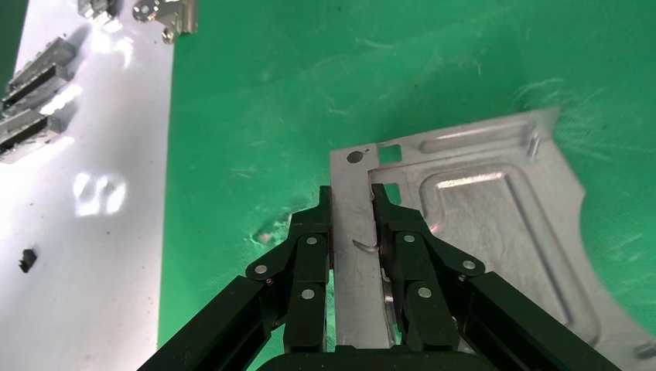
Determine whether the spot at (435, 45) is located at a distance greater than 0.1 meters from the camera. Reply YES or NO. YES
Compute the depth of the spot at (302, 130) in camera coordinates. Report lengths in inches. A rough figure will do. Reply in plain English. The spot at (302, 130) is at a depth of 10 inches.
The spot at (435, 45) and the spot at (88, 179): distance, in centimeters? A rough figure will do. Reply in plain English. The vector from the spot at (435, 45) to the spot at (88, 179) has a length of 45 centimeters.
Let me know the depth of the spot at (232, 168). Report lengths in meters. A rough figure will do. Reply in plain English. In camera coordinates, the spot at (232, 168) has a depth of 0.26 meters.
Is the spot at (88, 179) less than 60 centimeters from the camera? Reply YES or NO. YES
